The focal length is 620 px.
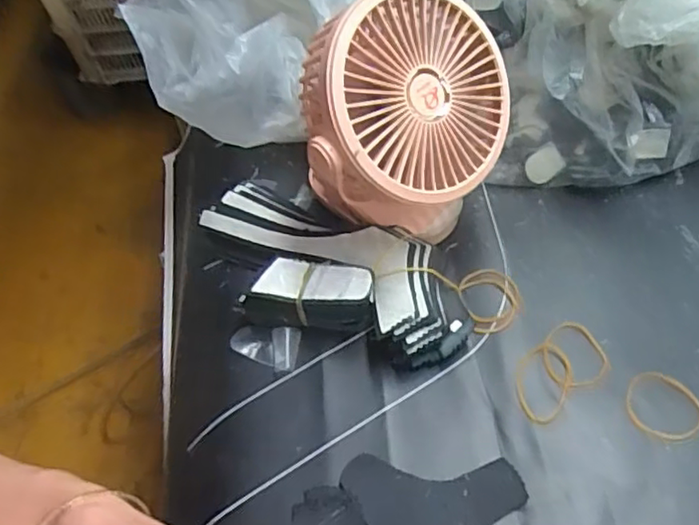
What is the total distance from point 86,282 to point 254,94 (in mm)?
1057

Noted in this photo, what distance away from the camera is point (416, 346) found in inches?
14.56

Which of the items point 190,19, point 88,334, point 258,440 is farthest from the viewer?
point 88,334

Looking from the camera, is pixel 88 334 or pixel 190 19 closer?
pixel 190 19

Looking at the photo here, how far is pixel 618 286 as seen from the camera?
0.400 meters

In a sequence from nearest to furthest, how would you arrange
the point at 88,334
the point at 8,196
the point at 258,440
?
the point at 258,440
the point at 88,334
the point at 8,196

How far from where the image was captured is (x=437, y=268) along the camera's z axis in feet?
1.293

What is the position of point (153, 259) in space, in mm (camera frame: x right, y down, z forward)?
(-424, -7, 1443)

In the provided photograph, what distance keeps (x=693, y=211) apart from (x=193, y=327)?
0.422 metres

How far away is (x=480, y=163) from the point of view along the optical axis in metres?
0.382

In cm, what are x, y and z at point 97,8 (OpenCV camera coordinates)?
(-51.5, -52.7, 136.2)

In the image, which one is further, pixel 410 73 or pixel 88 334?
pixel 88 334

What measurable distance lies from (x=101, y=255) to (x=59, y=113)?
471 mm

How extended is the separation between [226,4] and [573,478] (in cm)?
39.8

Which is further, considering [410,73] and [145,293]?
[145,293]

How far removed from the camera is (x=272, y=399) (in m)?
0.391

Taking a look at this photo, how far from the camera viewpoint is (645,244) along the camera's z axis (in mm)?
416

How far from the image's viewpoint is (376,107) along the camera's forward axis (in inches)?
13.69

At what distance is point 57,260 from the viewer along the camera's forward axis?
1.433m

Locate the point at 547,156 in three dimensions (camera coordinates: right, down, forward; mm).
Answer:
(149, -80, 451)

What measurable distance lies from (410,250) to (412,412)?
3.97 inches

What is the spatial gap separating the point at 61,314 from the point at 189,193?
0.871 metres

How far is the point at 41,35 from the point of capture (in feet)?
5.810
